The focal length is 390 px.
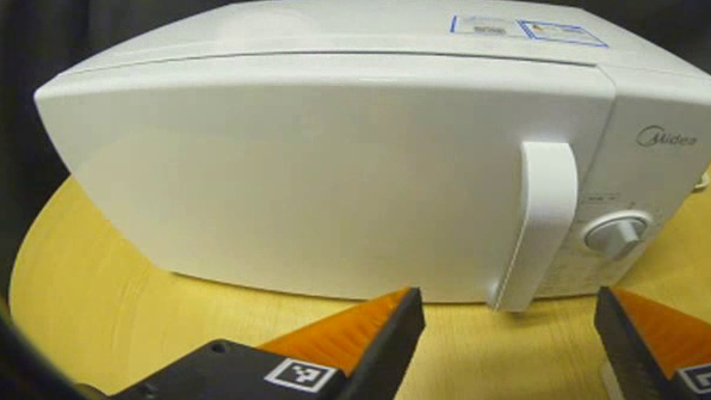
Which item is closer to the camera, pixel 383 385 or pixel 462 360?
pixel 383 385

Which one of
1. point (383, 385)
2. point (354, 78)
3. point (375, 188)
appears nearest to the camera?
point (383, 385)

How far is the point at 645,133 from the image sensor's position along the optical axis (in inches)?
5.07

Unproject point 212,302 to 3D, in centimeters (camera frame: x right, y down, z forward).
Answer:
(-13.7, 10.3, 31.9)

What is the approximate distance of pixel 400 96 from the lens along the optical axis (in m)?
0.146

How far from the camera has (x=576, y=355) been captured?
0.232m

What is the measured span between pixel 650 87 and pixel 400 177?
0.408 ft

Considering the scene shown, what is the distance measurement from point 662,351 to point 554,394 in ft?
0.586

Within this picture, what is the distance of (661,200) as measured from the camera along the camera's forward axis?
15.6 centimetres

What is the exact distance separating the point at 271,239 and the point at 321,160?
0.092 m

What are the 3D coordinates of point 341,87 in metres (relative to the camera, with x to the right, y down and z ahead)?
(-0.008, -0.050, 0.150)

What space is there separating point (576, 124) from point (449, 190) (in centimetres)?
7.1

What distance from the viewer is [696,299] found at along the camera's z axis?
234 mm

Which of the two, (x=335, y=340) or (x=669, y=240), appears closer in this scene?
(x=335, y=340)

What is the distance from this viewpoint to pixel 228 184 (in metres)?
0.215

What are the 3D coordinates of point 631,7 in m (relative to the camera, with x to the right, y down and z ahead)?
(0.373, -0.321, 0.374)

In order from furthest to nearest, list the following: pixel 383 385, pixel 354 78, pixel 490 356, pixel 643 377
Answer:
pixel 490 356 → pixel 354 78 → pixel 383 385 → pixel 643 377

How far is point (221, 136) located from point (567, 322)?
0.281 meters

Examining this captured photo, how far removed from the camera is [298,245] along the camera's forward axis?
246mm

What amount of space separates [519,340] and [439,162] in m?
0.185

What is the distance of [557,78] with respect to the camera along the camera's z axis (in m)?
0.128

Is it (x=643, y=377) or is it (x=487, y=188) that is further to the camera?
(x=487, y=188)

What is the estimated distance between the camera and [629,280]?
27.3 centimetres
